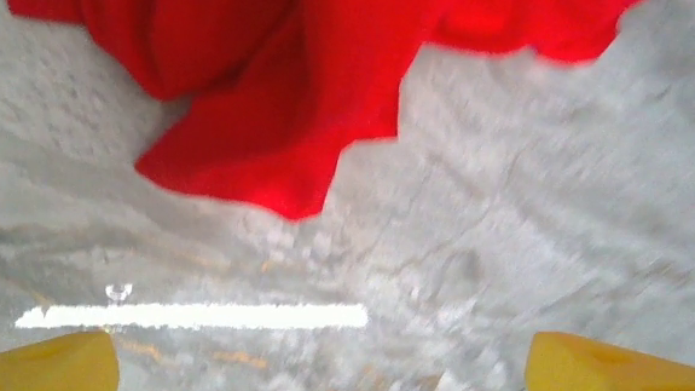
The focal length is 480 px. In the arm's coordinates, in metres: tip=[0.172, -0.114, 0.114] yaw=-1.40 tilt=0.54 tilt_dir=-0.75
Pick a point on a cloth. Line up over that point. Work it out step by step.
Cloth: pixel (282, 6)
Where the gripper would land: (204, 237)
Gap right in the picture ≈ 0.019 m
Gap up in the picture ≈ 0.083 m
Picture right, in the arm's axes = (cos(yaw), sin(yaw)) = (cos(-1.40), sin(-1.40)) = (0.170, -0.985)
Picture up, in the arm's axes = (-sin(yaw), cos(yaw)) = (0.985, 0.170)
Move = gap right * picture right + gap up * picture up = 0.019 * (0.170, -0.985) + 0.083 * (0.985, 0.170) = (0.085, -0.005) m
New position = tip + move = (0.172, -0.114) + (0.085, -0.005) = (0.257, -0.119) m
Distance to move = sqrt(0.085^2 + (-0.005)^2) = 0.085 m
Lined up already (within 0.02 m)? 0.085 >= 0.02, so no
